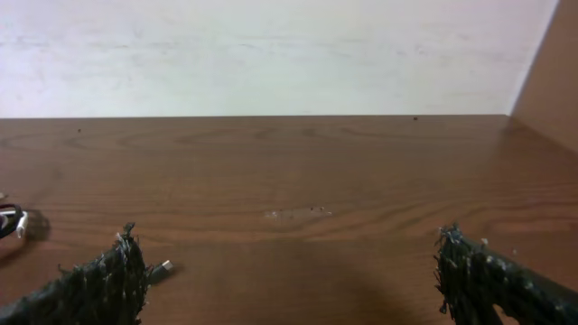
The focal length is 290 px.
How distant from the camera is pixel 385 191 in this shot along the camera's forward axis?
396 mm

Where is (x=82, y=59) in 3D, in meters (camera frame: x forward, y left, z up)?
(0.530, 0.372, 0.186)

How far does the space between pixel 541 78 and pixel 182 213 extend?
688 millimetres

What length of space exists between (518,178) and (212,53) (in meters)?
0.538

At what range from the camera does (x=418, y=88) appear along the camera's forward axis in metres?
0.596

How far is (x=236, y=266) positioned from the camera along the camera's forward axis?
29.3 centimetres

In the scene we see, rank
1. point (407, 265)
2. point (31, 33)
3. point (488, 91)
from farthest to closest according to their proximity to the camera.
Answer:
1. point (488, 91)
2. point (31, 33)
3. point (407, 265)

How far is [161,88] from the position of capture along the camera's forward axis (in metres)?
0.566

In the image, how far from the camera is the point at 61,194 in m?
0.391

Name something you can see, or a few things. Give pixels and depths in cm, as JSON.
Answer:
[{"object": "brown side panel", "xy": [551, 73], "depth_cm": 54.0}]

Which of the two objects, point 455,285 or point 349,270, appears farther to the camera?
point 349,270

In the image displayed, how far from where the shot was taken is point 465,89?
1.980 ft

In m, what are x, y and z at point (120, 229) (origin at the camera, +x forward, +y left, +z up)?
(0.336, 0.191, -0.079)

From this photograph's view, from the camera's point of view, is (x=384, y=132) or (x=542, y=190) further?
(x=384, y=132)

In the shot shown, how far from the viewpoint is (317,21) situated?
20.60 inches

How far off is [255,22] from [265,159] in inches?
9.84

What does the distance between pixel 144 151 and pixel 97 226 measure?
0.176m

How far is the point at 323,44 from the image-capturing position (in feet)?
1.784
